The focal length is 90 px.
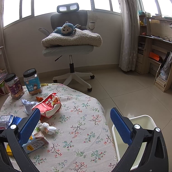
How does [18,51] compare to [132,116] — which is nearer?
[132,116]

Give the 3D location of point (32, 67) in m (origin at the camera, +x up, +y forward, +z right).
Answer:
(0.307, 1.196, -0.874)

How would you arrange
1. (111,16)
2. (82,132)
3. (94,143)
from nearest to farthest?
(94,143) < (82,132) < (111,16)

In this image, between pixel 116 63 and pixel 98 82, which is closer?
pixel 98 82

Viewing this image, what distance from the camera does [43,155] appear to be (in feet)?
0.650

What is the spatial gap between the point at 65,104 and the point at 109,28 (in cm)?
143.1

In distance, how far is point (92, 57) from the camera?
4.609 feet

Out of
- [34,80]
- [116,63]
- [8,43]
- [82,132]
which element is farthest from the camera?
[116,63]

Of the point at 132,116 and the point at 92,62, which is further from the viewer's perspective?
the point at 92,62

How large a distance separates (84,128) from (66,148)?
0.353 ft

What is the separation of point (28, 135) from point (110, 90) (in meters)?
0.992

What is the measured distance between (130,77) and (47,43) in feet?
4.143

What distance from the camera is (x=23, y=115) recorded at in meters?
0.344

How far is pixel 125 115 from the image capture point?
0.666 metres

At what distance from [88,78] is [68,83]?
37.5cm

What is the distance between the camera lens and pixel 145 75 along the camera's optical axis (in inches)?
52.98

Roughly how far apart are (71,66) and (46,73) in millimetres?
593

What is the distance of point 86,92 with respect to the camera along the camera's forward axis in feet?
3.167

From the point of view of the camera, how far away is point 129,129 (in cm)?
6.9

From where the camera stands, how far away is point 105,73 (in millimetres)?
1404

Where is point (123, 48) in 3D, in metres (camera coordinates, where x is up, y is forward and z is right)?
(0.611, 1.242, 0.634)

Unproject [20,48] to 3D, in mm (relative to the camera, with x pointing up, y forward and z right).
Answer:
(596, 974, -1010)

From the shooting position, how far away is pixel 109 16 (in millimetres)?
1096
